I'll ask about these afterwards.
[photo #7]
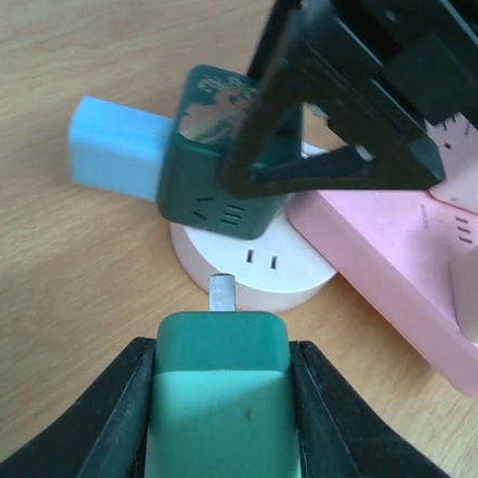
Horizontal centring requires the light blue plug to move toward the right.
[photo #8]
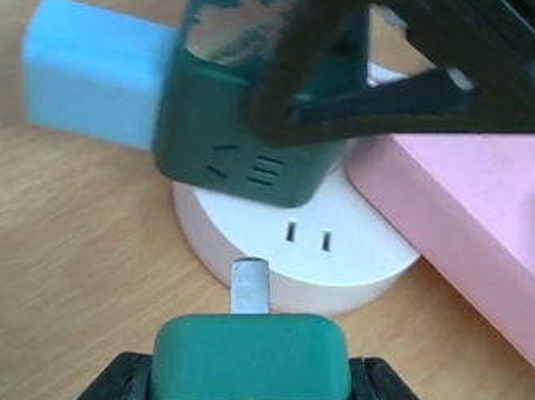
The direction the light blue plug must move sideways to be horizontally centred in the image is right.
